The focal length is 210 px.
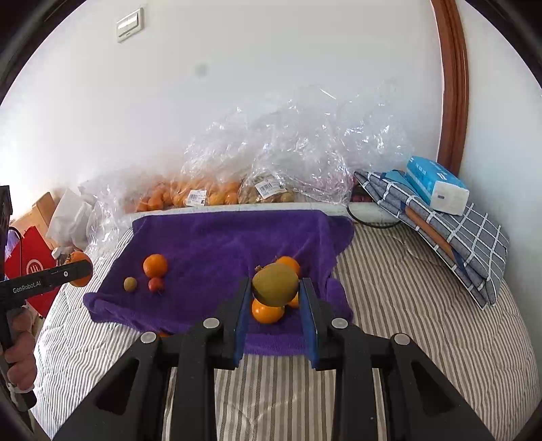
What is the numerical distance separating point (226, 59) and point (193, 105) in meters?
0.130

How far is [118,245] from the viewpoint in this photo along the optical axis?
0.363 metres

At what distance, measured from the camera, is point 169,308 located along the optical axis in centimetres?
23.8

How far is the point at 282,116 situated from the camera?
383 millimetres

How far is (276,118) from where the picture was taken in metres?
0.386

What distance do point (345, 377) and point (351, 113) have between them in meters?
0.310

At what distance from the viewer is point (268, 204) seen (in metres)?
0.364

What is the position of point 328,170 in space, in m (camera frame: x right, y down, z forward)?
(0.089, -0.100, 0.333)

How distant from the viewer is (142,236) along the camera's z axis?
0.327 meters

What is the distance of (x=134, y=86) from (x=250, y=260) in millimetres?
525

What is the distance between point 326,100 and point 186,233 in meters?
0.323

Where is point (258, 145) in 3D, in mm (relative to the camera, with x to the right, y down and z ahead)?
(-33, -176, 405)

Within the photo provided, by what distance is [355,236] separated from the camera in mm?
317

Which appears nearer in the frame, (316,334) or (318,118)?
(316,334)

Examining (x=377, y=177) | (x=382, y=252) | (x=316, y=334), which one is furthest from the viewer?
(x=377, y=177)

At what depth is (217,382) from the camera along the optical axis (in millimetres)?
168

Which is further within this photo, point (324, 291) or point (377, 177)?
point (377, 177)

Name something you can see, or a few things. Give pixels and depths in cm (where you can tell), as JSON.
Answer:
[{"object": "small greenish fruit", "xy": [129, 283], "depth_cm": 25.1}, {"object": "folded checked cushion", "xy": [457, 237]}, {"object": "striped bedspread", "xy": [389, 288], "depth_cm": 23.5}, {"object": "small red fruit", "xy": [155, 284], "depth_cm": 24.9}, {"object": "yellow-green oval fruit", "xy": [274, 284], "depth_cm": 11.1}, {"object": "tissue pack", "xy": [437, 185], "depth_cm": 26.7}]
